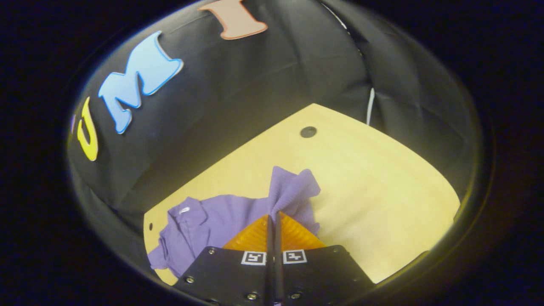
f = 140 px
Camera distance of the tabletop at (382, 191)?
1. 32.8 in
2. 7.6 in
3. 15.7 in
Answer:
2
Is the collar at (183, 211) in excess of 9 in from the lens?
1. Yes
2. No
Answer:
1
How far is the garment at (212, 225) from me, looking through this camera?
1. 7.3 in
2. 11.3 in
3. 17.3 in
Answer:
2
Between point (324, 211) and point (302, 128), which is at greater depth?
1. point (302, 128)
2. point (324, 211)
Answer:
1
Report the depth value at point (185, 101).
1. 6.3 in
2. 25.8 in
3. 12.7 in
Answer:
3
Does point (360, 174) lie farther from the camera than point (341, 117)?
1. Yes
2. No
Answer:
2
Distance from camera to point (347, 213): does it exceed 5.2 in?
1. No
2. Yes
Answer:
2
